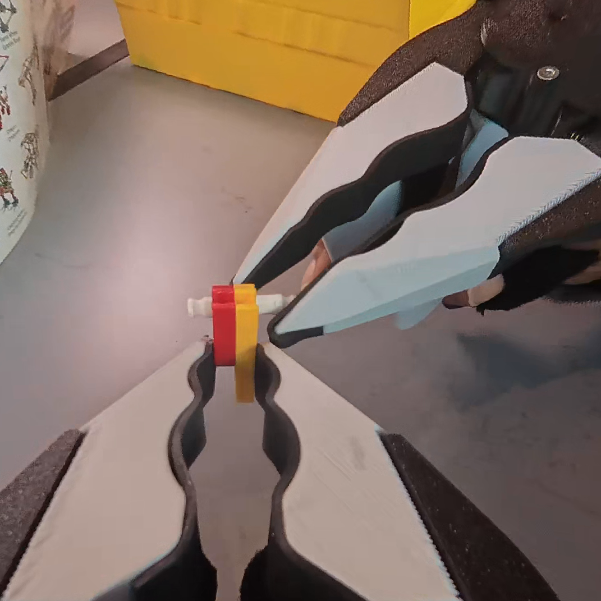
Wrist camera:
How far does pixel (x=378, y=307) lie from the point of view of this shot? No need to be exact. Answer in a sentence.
From the lens, pixel (x=378, y=307) is about 14 cm away.
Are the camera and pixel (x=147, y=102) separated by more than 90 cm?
No
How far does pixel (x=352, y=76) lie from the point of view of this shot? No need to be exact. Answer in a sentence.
Pixel (x=352, y=76) is at a depth of 42 cm.
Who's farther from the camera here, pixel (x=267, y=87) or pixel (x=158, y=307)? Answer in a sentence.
Looking at pixel (x=267, y=87) and pixel (x=158, y=307), the one further back is pixel (x=267, y=87).
